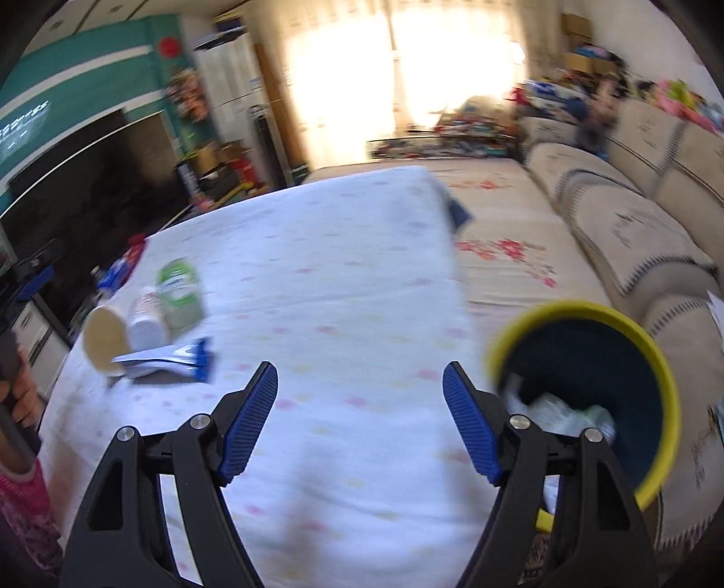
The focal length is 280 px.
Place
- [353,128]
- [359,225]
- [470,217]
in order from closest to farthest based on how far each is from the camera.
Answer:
[359,225]
[470,217]
[353,128]

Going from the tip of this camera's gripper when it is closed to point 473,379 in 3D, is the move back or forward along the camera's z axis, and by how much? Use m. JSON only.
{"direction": "forward", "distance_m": 0.036}

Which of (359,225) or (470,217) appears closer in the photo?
(359,225)

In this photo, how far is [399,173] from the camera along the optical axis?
37.9 centimetres

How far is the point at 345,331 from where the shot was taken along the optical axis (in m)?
0.21

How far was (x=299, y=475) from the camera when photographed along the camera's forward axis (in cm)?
14.0

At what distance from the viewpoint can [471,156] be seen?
1980 millimetres

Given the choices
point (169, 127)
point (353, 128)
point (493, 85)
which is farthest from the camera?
point (353, 128)

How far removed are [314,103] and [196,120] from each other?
3.826 ft

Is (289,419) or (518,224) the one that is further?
(518,224)

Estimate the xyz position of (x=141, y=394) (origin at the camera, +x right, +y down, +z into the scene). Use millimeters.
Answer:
(-215, 97, 199)

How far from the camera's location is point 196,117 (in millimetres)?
1757

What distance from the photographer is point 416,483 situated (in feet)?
0.41

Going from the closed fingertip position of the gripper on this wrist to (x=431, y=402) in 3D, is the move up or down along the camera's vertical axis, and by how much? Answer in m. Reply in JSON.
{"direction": "down", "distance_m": 0.030}

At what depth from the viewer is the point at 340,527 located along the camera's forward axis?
113 mm

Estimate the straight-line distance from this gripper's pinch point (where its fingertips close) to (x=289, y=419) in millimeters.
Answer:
77

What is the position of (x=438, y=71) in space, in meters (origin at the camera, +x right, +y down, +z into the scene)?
(0.716, -2.040, 1.833)

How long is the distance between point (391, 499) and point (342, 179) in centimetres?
40.7

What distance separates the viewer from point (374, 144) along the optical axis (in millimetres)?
2364

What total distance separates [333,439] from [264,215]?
1.119ft

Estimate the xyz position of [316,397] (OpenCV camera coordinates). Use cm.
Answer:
(-2.9, 6.9, 17.8)

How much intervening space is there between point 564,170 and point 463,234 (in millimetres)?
706

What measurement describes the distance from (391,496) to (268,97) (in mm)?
2938

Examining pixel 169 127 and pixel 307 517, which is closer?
pixel 307 517

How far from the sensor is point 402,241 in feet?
0.94

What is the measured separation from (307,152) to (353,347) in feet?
9.62

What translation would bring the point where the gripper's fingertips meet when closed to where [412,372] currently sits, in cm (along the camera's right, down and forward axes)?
(3.4, 1.5, 5.0)
